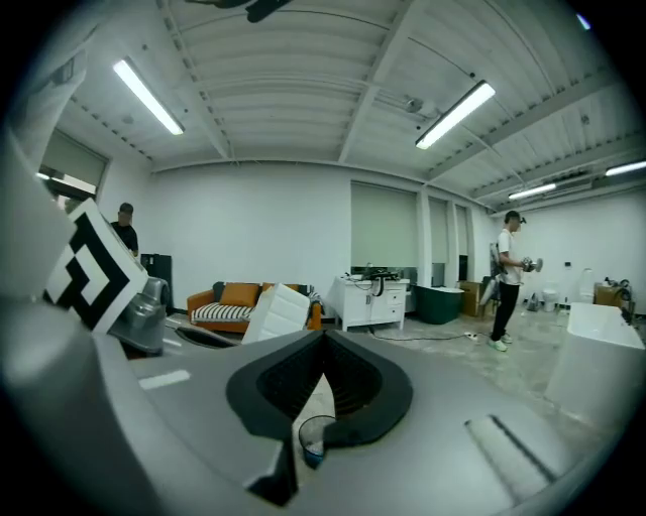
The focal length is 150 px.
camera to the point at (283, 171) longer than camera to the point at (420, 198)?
No
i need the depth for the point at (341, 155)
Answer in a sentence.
The point at (341, 155) lies at roughly 6.7 ft from the camera.
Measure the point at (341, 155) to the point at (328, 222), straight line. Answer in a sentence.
From the point at (341, 155) to the point at (328, 222) it is 3.4 ft.
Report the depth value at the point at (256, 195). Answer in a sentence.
The scene depth at the point at (256, 195) is 7.2 ft.
